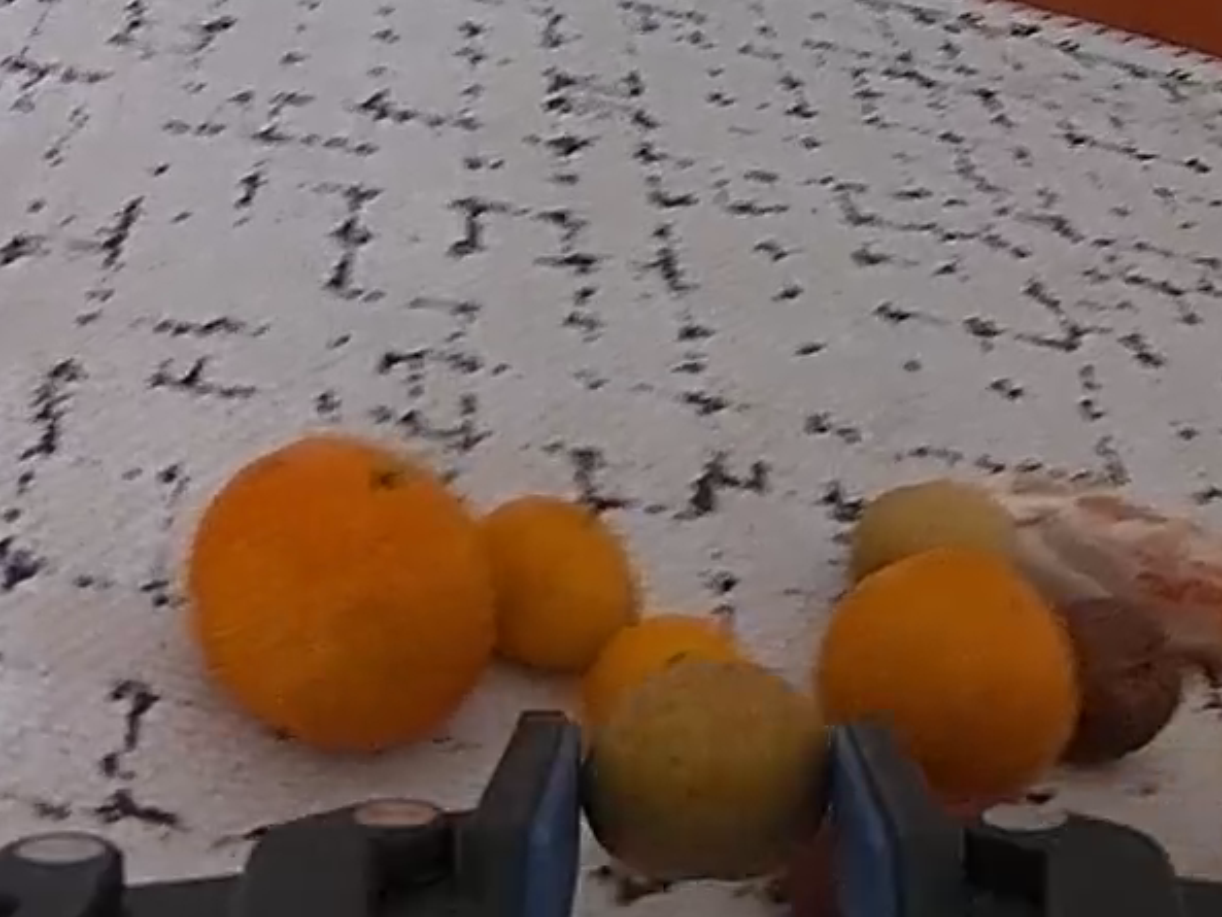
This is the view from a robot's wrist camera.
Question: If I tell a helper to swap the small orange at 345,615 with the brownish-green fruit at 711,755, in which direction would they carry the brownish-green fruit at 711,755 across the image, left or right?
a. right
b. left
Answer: b.

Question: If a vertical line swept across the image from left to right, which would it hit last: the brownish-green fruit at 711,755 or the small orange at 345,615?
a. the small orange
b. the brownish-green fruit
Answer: b.

